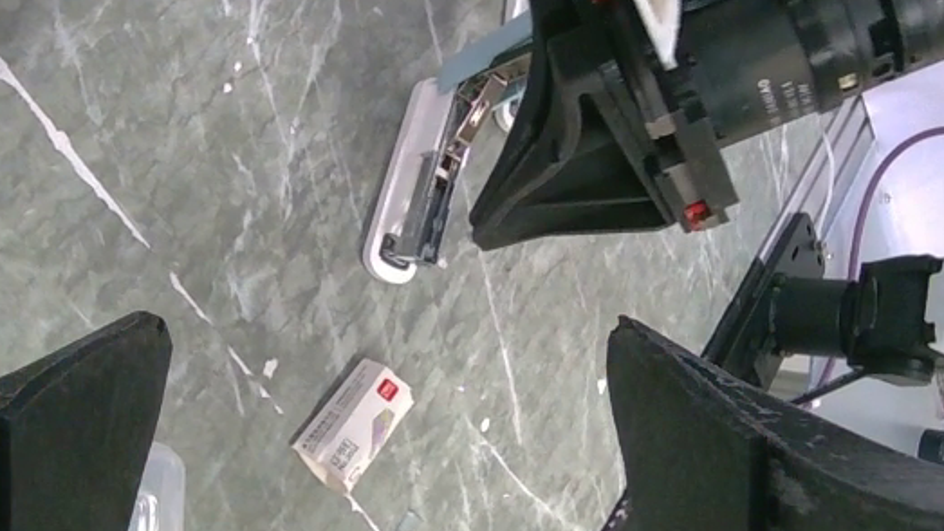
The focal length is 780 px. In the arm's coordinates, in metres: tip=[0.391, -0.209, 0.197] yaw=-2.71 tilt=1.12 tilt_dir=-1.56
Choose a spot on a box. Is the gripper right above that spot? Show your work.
Box: at (345, 432)
Going straight down, the gripper lands at: (81, 308)
Offset right in the picture: about 0.111 m
Offset up in the picture: about -0.055 m
Picture right, in the arm's axes = (cos(yaw), sin(yaw)) = (cos(-2.71), sin(-2.71)) = (-0.908, -0.418)
Picture up, in the arm's axes = (-sin(yaw), cos(yaw)) = (0.418, -0.908)
Move = offset right * picture right + offset up * picture up = 0.111 * (-0.908, -0.418) + (-0.055) * (0.418, -0.908) = (-0.124, 0.004) m
Target = tip + move = (0.391, -0.209) + (-0.124, 0.004) = (0.267, -0.205) m
Distance to move = sqrt((-0.124)^2 + 0.004^2) = 0.124 m
Lined up (within 0.02 m)? 0.124 >= 0.02, so no
